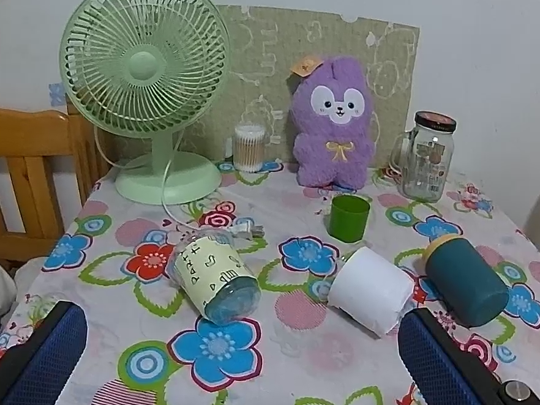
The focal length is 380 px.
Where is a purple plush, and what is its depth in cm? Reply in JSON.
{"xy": [333, 102], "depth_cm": 58.2}
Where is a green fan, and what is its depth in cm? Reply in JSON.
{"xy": [146, 44], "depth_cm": 40.7}
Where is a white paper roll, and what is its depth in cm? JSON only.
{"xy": [370, 287], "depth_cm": 32.2}
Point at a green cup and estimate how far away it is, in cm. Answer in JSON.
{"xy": [350, 210], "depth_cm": 50.0}
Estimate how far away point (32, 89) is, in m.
0.632
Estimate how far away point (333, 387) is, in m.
0.285
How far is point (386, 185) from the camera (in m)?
0.637
